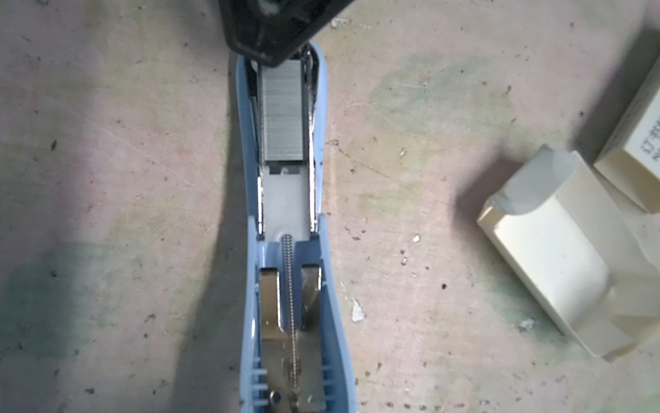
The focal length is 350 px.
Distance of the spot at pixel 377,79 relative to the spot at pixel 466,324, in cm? 8.5
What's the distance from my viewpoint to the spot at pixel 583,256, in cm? 13.8
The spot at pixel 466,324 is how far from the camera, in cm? 12.9
